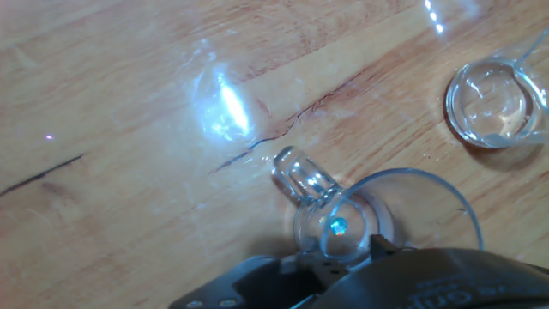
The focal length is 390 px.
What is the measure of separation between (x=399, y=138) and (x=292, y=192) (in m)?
0.107

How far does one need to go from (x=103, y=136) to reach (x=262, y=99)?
0.135m

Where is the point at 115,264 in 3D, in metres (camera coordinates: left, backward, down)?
(0.134, -0.317, 0.088)

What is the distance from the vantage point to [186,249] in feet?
1.059

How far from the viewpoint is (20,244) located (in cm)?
31.0

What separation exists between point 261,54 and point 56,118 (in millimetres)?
176

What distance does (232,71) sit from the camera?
332 millimetres

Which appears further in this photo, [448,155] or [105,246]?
[448,155]

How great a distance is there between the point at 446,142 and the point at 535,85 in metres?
0.101

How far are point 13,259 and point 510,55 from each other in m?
0.462

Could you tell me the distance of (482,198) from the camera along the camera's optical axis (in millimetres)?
350

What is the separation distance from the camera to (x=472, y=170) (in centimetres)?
35.0

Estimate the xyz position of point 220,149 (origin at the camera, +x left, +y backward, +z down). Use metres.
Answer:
(0.050, -0.329, -0.005)

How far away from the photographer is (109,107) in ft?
1.053

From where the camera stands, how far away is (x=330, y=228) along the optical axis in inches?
12.59

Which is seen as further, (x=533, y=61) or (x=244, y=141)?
(x=533, y=61)

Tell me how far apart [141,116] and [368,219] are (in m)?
0.207

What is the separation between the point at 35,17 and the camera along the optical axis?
1.044 feet

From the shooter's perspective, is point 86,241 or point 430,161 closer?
point 86,241

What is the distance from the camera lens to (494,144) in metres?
0.346

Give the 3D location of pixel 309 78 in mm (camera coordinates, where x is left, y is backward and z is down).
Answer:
(-25, -339, -68)
